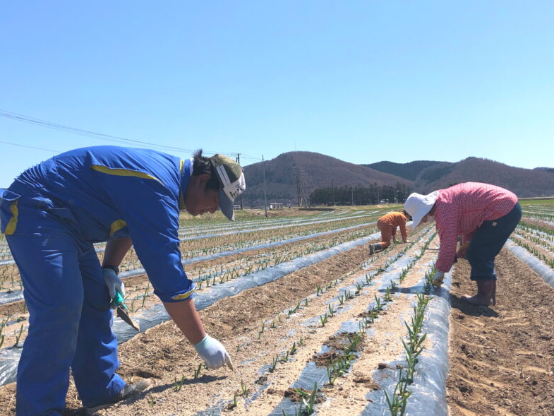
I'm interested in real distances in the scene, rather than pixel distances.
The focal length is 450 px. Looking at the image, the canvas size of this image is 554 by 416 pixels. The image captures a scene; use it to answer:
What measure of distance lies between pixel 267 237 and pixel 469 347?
1143 centimetres

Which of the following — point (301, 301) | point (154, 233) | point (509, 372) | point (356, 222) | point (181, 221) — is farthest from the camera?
point (181, 221)

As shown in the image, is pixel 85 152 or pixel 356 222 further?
pixel 356 222

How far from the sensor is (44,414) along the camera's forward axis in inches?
78.2

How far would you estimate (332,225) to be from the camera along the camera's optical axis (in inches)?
863

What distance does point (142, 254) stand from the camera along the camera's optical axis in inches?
76.7

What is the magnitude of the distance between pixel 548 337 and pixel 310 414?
9.35 ft

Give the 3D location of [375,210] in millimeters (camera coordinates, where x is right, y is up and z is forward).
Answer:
(10458, -306, 48878)

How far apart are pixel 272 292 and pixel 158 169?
3995 millimetres

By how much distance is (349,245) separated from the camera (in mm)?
11887

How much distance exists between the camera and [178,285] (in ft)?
6.40

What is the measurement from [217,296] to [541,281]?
14.2ft

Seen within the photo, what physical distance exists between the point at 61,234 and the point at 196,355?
6.05ft

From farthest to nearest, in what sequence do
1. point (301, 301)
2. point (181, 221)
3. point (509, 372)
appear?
1. point (181, 221)
2. point (301, 301)
3. point (509, 372)

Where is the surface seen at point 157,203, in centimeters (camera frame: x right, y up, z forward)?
(-54, 2, 198)

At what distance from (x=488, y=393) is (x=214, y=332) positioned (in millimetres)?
2265

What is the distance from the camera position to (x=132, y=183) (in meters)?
2.00

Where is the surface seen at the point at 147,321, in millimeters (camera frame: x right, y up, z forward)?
(-1174, -1031, 4019)

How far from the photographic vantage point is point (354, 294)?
16.8 ft

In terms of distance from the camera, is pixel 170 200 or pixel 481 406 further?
pixel 481 406

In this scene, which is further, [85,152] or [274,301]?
[274,301]

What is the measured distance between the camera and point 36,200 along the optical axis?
6.53 feet

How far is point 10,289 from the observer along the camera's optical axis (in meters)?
5.54
